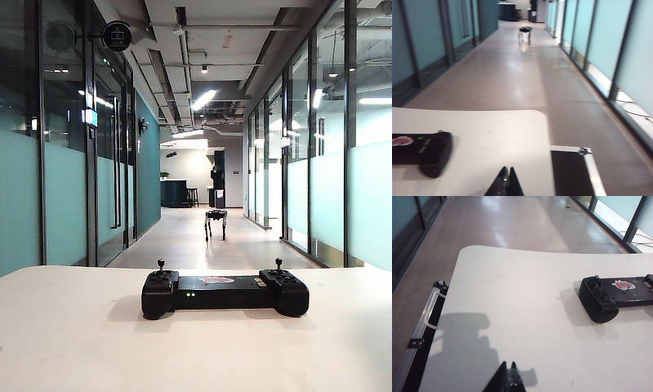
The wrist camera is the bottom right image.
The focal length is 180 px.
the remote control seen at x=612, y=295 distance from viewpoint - 38.9cm
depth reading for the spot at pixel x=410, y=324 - 123.0cm
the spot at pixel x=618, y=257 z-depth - 58.1cm
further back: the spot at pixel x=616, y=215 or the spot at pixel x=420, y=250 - The spot at pixel x=616, y=215
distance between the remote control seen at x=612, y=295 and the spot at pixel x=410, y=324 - 128.0cm
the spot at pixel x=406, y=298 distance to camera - 139.6cm
